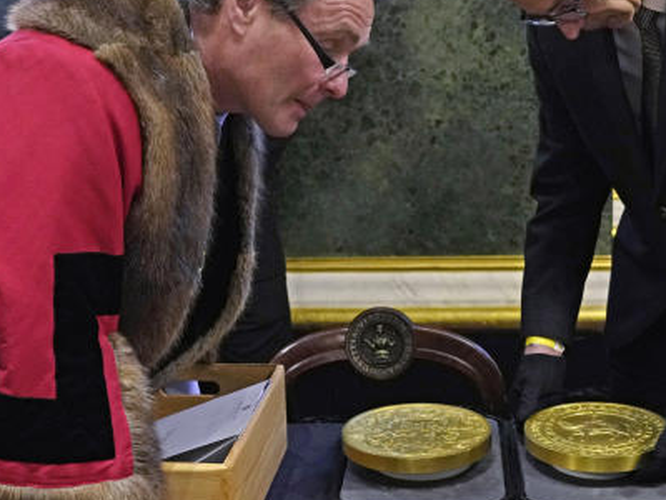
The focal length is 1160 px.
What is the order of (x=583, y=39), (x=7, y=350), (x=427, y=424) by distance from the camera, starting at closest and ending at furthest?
(x=7, y=350) < (x=427, y=424) < (x=583, y=39)

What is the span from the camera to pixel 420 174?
10.3ft

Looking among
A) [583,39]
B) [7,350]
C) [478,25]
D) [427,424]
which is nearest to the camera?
[7,350]

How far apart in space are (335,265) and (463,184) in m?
0.42

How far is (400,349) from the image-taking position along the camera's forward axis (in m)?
1.86

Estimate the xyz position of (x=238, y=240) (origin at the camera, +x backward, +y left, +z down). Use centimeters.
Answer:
(-179, 14, -1)

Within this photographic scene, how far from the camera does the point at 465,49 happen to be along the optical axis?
3.02m

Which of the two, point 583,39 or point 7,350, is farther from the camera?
point 583,39

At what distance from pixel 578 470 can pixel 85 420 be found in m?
0.64

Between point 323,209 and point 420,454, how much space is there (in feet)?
5.53

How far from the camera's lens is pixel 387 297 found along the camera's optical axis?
3.20 metres

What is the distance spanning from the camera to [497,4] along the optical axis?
2962 millimetres

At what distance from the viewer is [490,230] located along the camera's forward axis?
3.17 metres

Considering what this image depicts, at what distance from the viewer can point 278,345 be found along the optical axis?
2.85 meters

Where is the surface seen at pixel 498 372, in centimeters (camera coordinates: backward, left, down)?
(-212, -30, 23)

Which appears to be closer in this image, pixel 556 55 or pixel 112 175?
pixel 112 175

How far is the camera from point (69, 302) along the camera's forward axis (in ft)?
4.34

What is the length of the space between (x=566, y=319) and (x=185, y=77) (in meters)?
0.94

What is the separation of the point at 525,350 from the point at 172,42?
0.89 metres

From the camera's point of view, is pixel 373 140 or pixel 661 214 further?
pixel 373 140

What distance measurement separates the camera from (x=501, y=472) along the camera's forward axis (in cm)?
156

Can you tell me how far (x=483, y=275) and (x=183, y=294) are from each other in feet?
5.77

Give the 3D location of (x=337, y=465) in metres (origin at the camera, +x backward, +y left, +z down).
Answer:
(-1.65, -0.01, 0.30)
